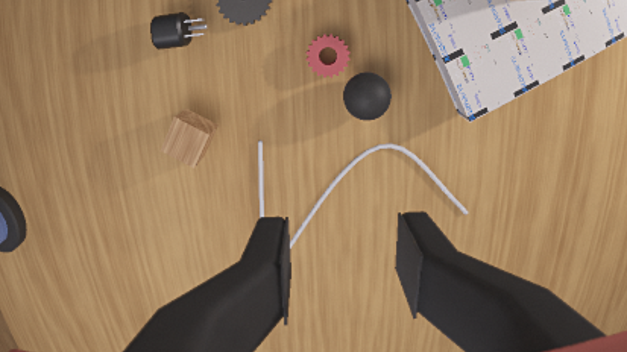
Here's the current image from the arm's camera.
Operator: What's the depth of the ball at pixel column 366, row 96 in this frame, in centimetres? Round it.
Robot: 34 cm
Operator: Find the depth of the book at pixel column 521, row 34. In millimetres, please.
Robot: 324 mm
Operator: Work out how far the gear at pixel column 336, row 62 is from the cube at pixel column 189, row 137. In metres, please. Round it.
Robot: 0.15 m
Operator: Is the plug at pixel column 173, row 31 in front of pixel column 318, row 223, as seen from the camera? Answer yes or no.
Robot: Yes
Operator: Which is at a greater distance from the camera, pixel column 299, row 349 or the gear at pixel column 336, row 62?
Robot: Pixel column 299, row 349
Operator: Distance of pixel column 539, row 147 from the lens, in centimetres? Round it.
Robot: 40 cm
